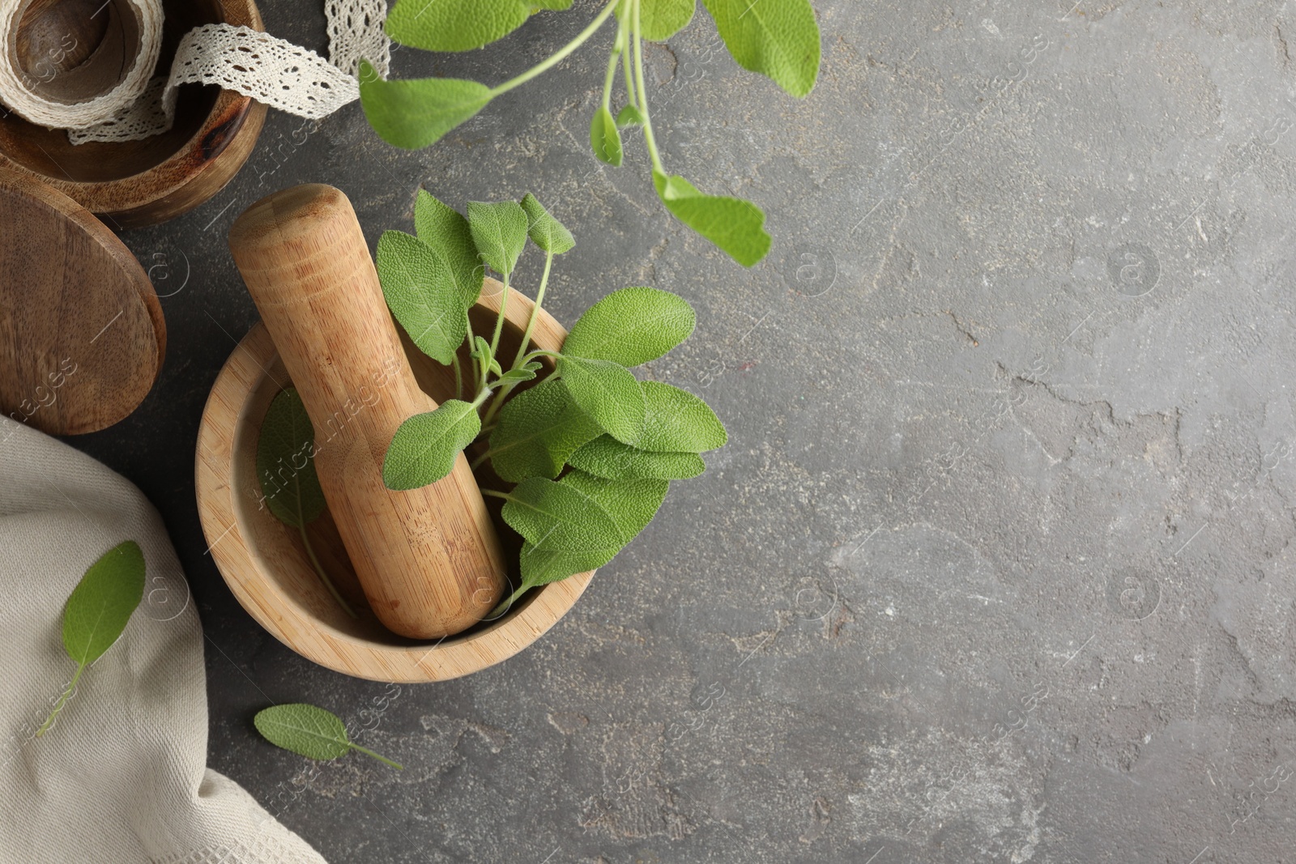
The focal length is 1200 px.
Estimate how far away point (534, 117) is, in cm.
45.0
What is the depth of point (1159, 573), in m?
0.475
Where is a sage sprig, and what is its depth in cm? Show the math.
Location: (563, 416)
Edges: (415, 202), (637, 533)
Size in pixels = sqrt((637 - 415)^2 + (533 - 202)^2) = 399 px
True size: about 11.8 cm
Depth = focal length * true size / size in pixels = 1200 * 11.8 / 399 = 35.5 cm
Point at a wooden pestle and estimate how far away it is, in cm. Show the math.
Location: (362, 414)
Edges: (276, 192), (455, 631)
Size in pixels = sqrt((455 - 276)^2 + (631 - 192)^2) = 474 px
True size: about 13.9 cm
Depth = focal length * true size / size in pixels = 1200 * 13.9 / 474 = 35.2 cm
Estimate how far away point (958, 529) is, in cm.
46.5
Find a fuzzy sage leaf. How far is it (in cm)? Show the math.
Location: (99, 613)
Edges: (42, 734), (133, 540)
Size in pixels = sqrt((133 - 42)^2 + (734 - 540)^2) = 214 px
True size: about 7.3 cm
Depth = focal length * true size / size in pixels = 1200 * 7.3 / 214 = 40.9 cm
